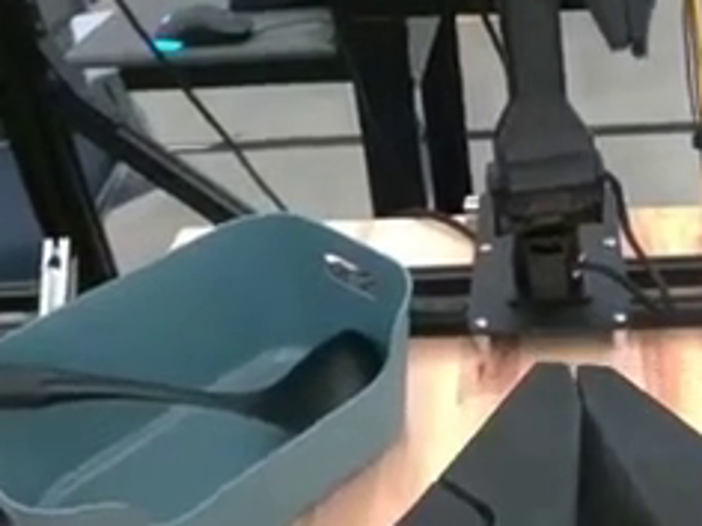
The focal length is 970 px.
Could you tell me how far apart the surface at (40,471) and the surface at (343,206) really are? (in m) Leave out the unit. -> 2.12
Find the depth of the surface at (182,465). (in m) Leave out the unit. -> 0.69
From where the camera stands, is the surface at (367,120) or the surface at (364,200) closer? -> surface at (367,120)
